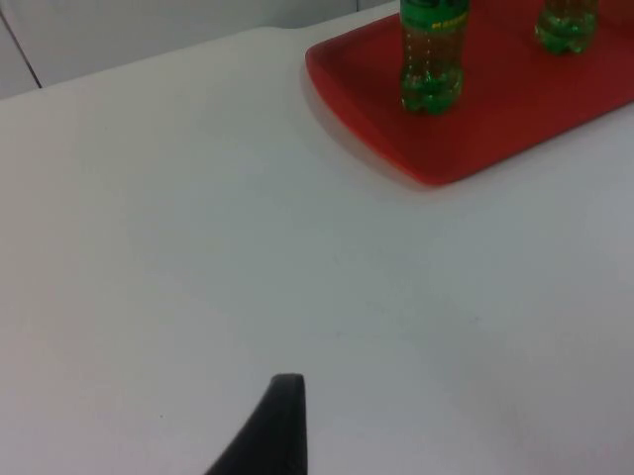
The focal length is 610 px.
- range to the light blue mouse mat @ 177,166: light blue mouse mat not visible
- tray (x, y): 475,135
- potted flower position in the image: not in frame
